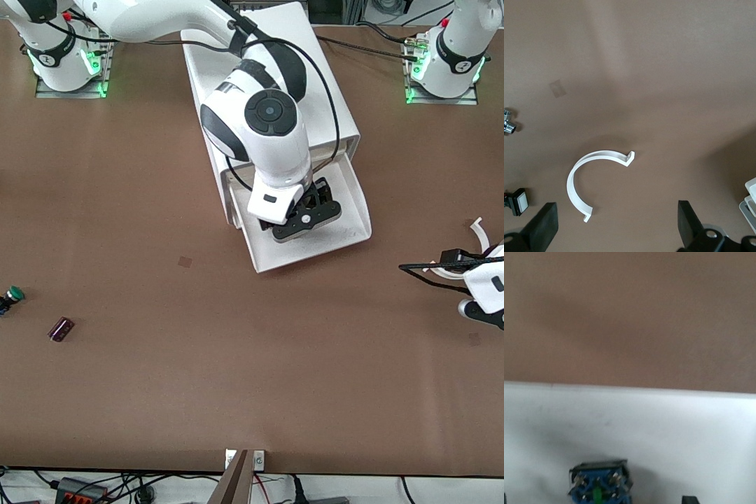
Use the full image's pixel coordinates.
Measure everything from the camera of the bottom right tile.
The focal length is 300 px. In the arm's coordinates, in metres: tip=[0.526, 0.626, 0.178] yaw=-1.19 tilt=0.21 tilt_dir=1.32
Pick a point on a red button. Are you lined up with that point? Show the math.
Red button: at (598, 498)
Spot straight below the gripper: (611, 477)
Offset right in the image ≈ -0.009 m
Offset up in the image ≈ -0.014 m
Image right, in the arm's axes = (cos(yaw), sin(yaw)) = (cos(-1.19), sin(-1.19)) = (0.372, -0.928)
Image up, in the arm's axes = (-sin(yaw), cos(yaw)) = (0.928, 0.372)
Move = offset right × image right + offset up × image up = -0.009 × (0.372, -0.928) + (-0.014) × (0.928, 0.372) = (-0.016, 0.003) m
Target = tip + move = (0.526, 0.626) + (-0.016, 0.003) = (0.510, 0.629) m
Distance to move = √((-0.016)² + 0.003²) = 0.016 m
Lined up (within 0.02 m)? 0.016 < 0.02, so yes
